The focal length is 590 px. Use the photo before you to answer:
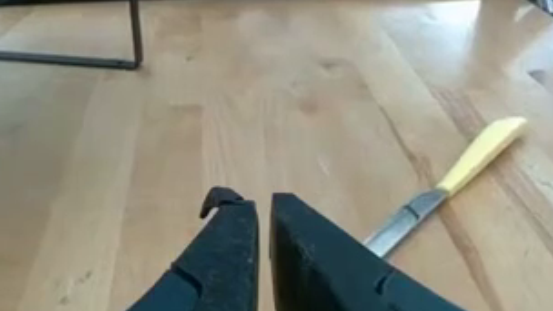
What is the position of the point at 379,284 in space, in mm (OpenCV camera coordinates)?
(12, 15, 74)

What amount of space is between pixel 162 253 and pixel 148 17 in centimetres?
40.0

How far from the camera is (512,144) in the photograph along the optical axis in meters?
0.432

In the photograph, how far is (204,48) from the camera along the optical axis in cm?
58.2

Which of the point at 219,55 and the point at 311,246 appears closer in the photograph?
the point at 311,246

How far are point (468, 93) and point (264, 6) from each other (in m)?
0.287

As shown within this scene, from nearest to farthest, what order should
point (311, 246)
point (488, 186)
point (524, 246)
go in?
point (311, 246)
point (524, 246)
point (488, 186)

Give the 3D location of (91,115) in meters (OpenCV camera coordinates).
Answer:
(-0.150, -0.032, 0.461)

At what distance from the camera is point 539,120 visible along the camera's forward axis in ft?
1.514

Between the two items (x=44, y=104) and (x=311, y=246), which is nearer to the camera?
(x=311, y=246)

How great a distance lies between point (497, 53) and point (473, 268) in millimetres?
304

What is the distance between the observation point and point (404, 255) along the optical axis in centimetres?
33.4

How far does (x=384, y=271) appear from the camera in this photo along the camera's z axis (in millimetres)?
77

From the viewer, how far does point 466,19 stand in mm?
652

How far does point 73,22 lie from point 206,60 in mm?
196

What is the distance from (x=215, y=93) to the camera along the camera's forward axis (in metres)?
0.495

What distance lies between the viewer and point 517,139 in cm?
44.0

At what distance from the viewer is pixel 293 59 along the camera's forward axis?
0.560m

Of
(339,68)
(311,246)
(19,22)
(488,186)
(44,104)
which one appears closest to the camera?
(311,246)

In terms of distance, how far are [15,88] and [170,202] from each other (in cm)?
23.2

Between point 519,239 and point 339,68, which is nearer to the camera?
point 519,239

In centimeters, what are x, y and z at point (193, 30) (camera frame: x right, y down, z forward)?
(-9.0, -13.5, 62.2)

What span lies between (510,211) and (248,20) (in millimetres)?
375
